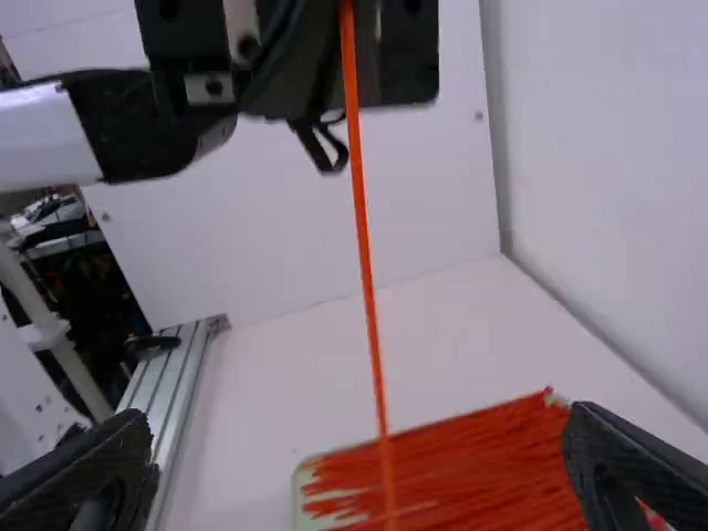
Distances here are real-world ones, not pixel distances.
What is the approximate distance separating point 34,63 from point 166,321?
1.650ft

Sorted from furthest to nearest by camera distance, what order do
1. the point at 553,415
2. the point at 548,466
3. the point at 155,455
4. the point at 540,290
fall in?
the point at 540,290 > the point at 155,455 > the point at 553,415 > the point at 548,466

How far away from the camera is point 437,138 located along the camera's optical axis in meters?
0.833

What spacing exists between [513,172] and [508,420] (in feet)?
1.649

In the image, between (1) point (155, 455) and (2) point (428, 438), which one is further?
(1) point (155, 455)

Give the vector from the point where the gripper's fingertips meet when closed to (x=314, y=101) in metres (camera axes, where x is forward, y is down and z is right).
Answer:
(0.057, -0.094, -0.015)

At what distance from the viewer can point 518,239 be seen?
0.916 meters

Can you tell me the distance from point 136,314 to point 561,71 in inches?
66.69

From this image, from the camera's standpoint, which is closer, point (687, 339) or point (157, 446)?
point (687, 339)

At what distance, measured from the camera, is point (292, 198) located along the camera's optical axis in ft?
2.740

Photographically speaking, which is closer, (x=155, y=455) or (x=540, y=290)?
(x=155, y=455)

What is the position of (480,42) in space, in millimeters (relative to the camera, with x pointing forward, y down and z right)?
(771, -409, 224)

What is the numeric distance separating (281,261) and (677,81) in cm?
68.1

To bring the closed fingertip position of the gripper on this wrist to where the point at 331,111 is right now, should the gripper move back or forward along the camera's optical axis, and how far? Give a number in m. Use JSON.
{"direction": "forward", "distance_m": 0.064}

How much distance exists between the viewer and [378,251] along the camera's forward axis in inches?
35.98

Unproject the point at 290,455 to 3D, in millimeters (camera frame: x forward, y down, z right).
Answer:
(603, 258, -91)

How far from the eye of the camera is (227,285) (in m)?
0.894

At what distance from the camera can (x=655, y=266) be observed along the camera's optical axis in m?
0.547

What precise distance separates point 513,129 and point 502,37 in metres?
0.162

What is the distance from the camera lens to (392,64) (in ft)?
0.486

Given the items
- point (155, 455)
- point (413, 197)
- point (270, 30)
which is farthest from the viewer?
point (413, 197)

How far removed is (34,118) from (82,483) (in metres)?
0.237

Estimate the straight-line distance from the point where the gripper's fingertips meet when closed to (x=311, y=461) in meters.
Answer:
0.541

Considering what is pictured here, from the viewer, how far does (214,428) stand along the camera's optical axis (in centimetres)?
68.1

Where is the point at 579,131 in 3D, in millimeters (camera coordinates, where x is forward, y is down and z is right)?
(628, -204, 326)

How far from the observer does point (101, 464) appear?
0.077 meters

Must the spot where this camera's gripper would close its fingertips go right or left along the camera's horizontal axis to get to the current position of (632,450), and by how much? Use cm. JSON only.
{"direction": "right", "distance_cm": 4.5}
